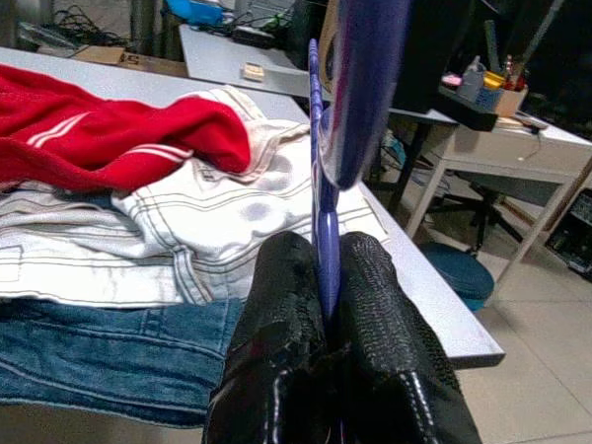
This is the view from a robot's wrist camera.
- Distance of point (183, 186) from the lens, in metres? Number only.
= 0.263
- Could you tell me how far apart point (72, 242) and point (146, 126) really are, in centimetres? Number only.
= 9.2
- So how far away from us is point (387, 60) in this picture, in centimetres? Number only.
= 5.3
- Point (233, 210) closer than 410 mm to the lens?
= Yes
